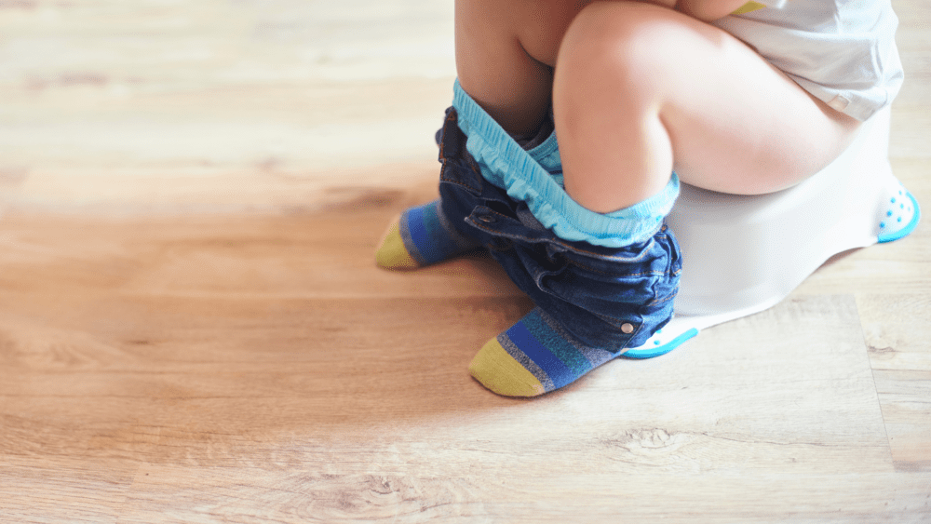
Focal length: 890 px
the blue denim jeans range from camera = 0.707 meters
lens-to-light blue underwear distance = 0.665 meters
